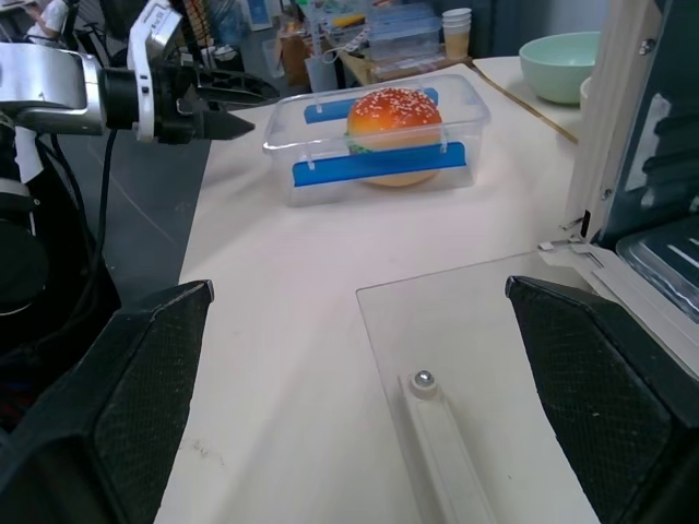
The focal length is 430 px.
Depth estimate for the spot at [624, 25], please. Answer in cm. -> 19.1 centimetres
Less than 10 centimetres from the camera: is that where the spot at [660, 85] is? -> no
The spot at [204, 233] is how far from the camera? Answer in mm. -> 400 millimetres
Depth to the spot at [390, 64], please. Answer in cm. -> 99.6 centimetres
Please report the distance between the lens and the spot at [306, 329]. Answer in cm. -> 28.7 centimetres
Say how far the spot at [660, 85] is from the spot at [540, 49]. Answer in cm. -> 38.6 centimetres
